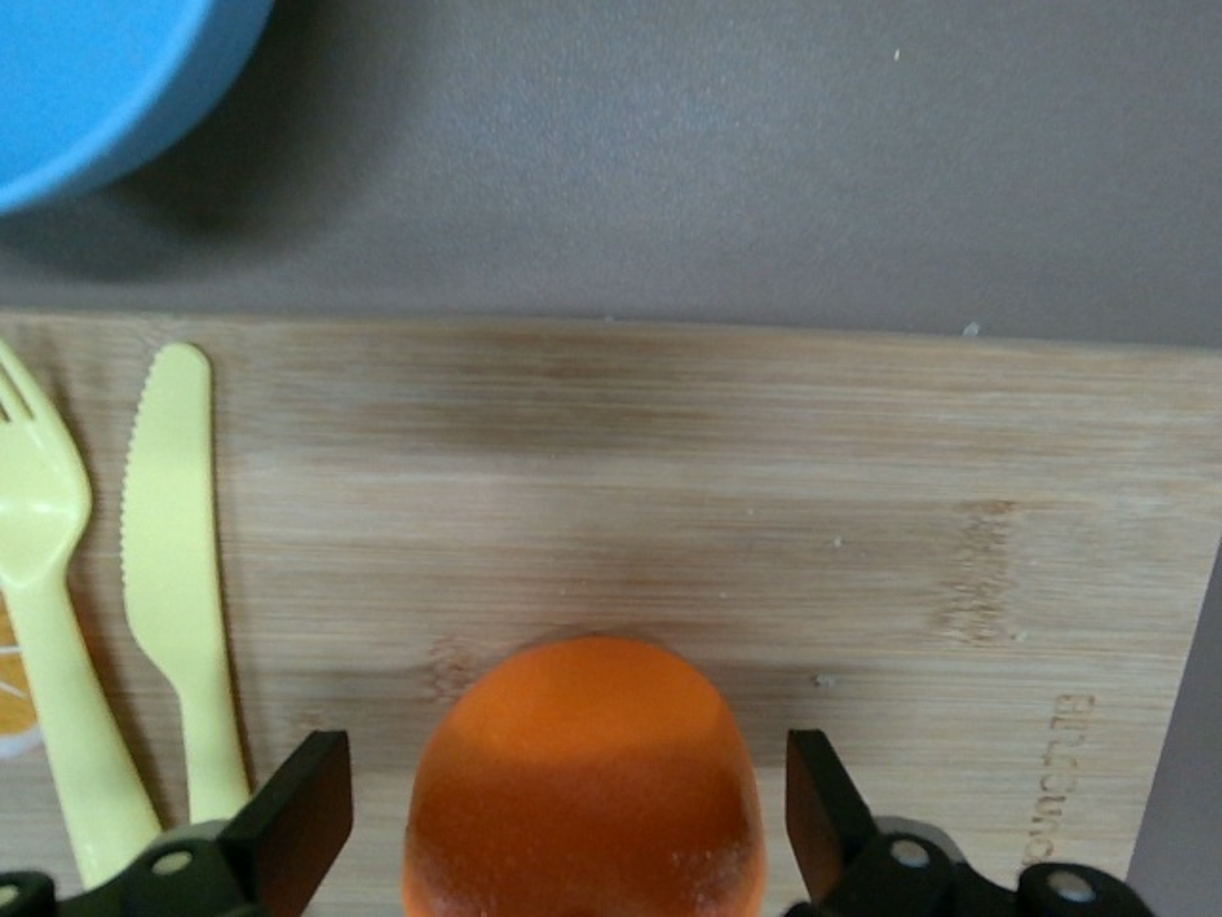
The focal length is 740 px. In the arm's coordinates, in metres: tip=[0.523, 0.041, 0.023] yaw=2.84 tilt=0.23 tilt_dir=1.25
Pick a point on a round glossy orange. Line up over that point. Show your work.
Round glossy orange: pixel (583, 784)
Going straight down, the gripper lands at: (574, 704)
Gap right in the picture ≈ 0.004 m
Gap up in the picture ≈ 0.016 m (measured parallel to the ground, though from here the point appears below the landing spot)
Picture right, in the arm's axes = (cos(yaw), sin(yaw)) = (cos(2.84), sin(2.84)) = (-0.955, 0.297)
Picture up, in the arm's axes = (-sin(yaw), cos(yaw)) = (-0.297, -0.955)
Move = gap right × picture right + gap up × picture up = 0.004 × (-0.955, 0.297) + 0.016 × (-0.297, -0.955) = (-0.009, -0.014) m
Target = tip + move = (0.523, 0.041) + (-0.009, -0.014) = (0.514, 0.027) m
Length of the move = √((-0.009)² + (-0.014)²) = 0.017 m
Lined up already (within 0.02 m)? 0.017 < 0.02, so yes
